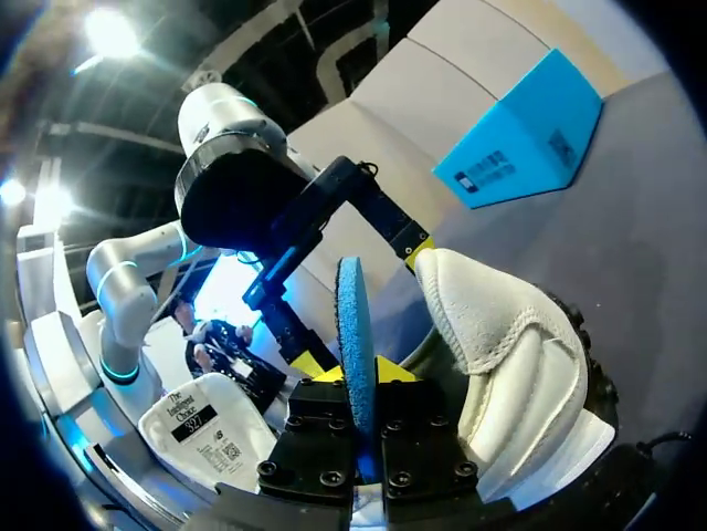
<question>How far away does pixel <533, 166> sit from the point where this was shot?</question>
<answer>0.24 m</answer>
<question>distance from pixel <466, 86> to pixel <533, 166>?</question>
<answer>1.76 m</answer>
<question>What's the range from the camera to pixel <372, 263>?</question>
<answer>1.64 m</answer>
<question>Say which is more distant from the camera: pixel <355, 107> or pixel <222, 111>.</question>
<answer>Pixel <355, 107></answer>
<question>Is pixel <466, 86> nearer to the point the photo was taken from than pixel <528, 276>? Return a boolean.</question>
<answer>False</answer>
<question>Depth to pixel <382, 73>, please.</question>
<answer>1.41 m</answer>
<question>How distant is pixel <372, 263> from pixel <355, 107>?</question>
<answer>1.32 m</answer>
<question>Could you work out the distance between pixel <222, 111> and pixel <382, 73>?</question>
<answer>1.97 m</answer>
